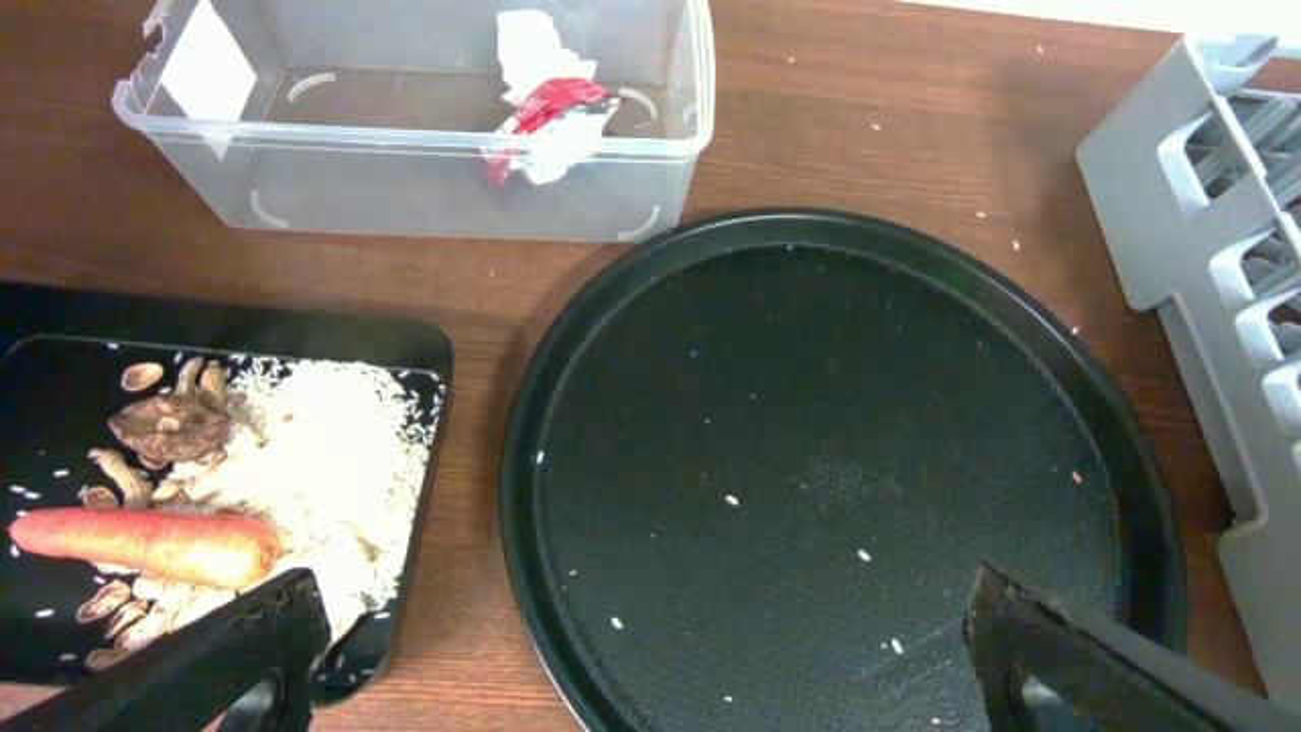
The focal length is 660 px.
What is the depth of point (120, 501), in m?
0.329
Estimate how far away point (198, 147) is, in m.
0.350
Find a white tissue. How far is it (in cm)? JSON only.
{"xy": [533, 41], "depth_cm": 44.8}
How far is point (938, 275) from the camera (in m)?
0.436
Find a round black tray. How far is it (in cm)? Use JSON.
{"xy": [854, 448], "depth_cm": 37.9}
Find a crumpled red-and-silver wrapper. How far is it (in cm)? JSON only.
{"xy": [549, 106], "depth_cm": 43.8}
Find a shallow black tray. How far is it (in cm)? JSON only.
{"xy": [397, 340], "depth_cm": 37.4}
